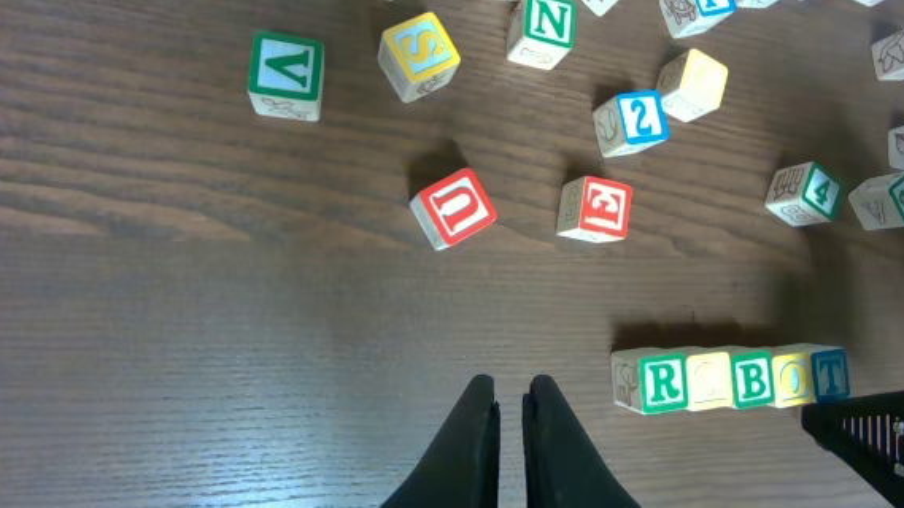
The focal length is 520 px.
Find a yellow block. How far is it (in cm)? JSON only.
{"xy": [710, 378], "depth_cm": 28.7}
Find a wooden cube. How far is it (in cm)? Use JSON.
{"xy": [286, 69], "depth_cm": 23.3}
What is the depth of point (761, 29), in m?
0.372
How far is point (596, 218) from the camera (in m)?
0.276
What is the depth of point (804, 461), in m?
0.338
